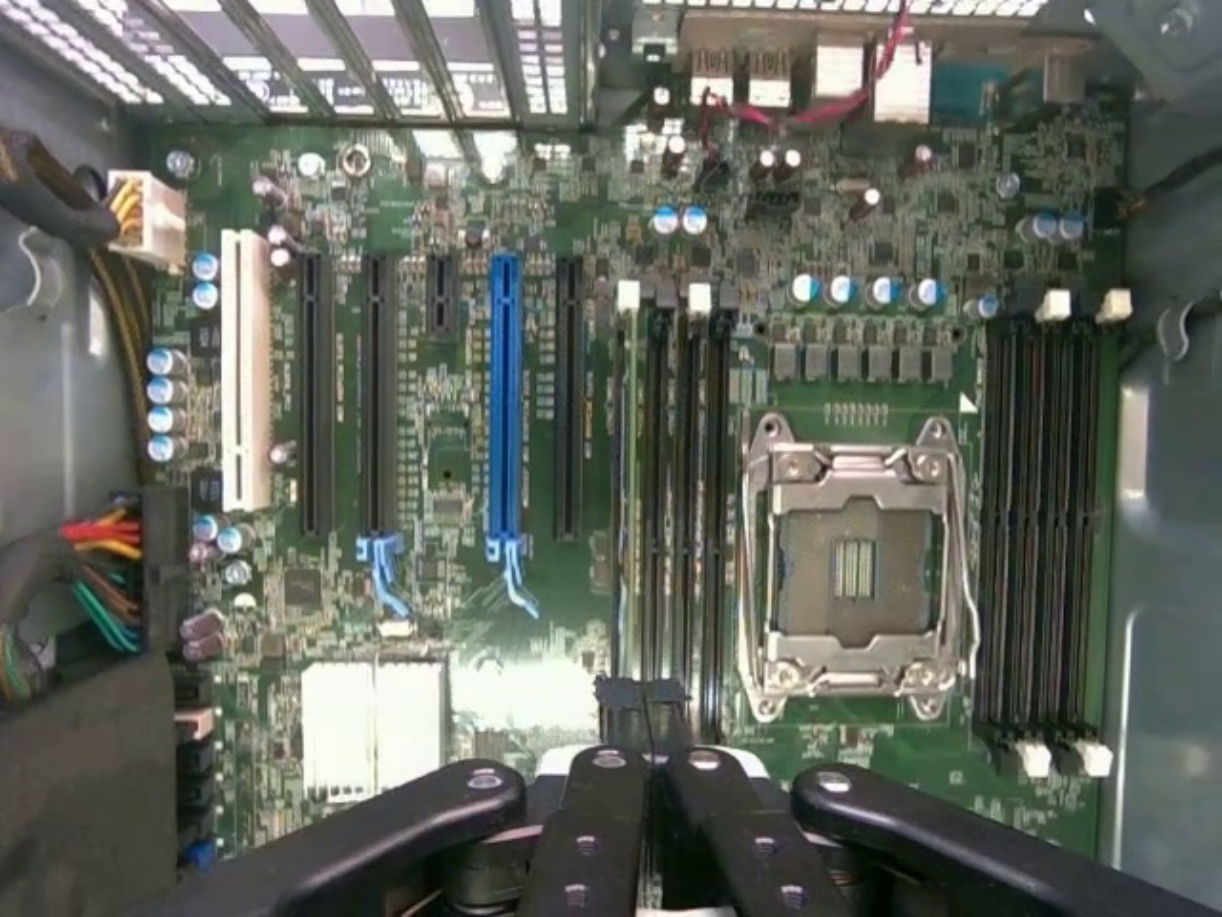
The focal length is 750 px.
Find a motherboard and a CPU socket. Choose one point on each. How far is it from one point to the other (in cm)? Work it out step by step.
Motherboard: at (728, 409), depth ~ 24.7 cm
CPU socket: at (850, 533), depth ~ 25.0 cm
Offset in the image plane ~ 5.8 cm
Depth offset = 25.0 - 24.7 = 0.3 cm
Straight-line distance = sqrt(offset in the image plane**2 + depth offset**2) = sqrt(5.8**2 + 0.3**2) = 5.8 cm
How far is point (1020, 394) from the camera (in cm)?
24.9
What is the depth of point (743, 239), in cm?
24.8
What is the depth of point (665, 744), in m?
0.123
